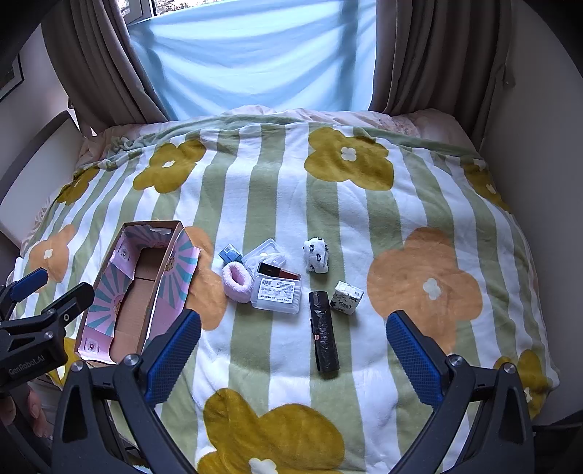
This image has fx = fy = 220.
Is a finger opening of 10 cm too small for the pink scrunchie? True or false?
False

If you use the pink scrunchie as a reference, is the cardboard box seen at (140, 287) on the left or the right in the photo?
left

